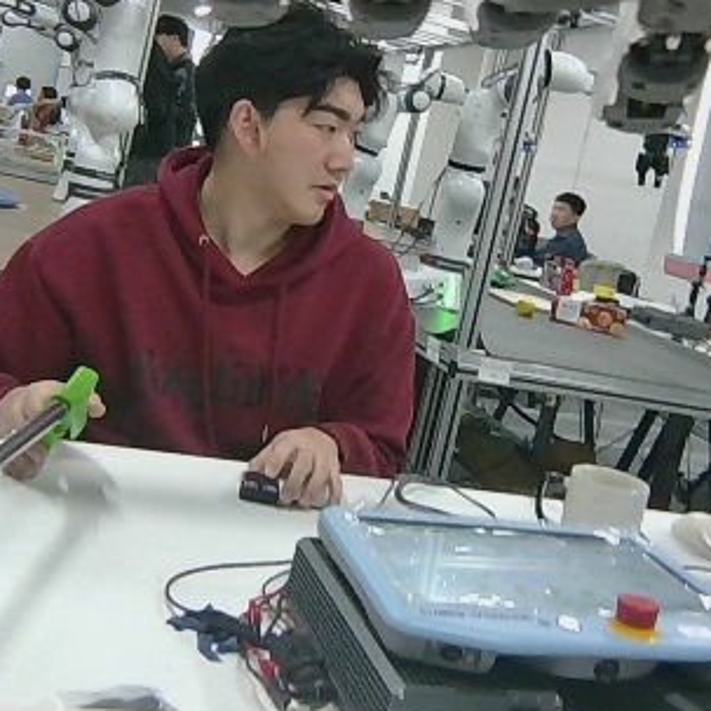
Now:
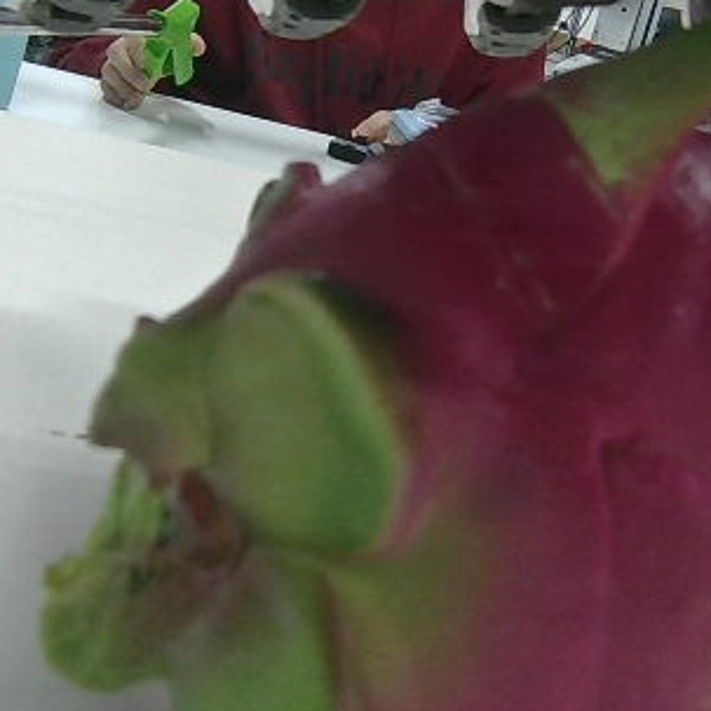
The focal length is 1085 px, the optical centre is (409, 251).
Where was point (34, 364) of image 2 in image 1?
out of view
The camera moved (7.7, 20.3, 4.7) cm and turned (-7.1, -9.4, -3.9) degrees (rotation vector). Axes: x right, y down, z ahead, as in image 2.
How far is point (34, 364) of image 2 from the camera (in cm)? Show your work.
In image 1: out of view, so can't triangulate
Depth ≈ 25.4 cm
